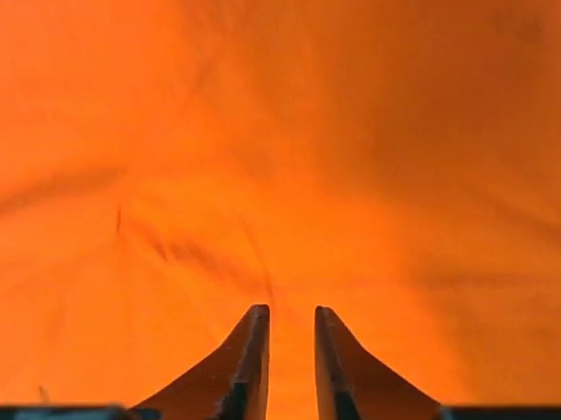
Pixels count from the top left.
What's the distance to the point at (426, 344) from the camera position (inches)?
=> The point at (426, 344) sits about 8.1 in away.
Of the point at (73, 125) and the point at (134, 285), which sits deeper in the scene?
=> Farther: the point at (134, 285)
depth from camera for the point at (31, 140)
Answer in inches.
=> Its depth is about 7.8 in.
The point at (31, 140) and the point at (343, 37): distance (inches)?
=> About 4.8 in apart.
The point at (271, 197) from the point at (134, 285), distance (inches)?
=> Straight line: 3.2 in.
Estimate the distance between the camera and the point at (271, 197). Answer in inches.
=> Looks like 7.3 in.
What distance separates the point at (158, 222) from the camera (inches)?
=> About 8.0 in from the camera.
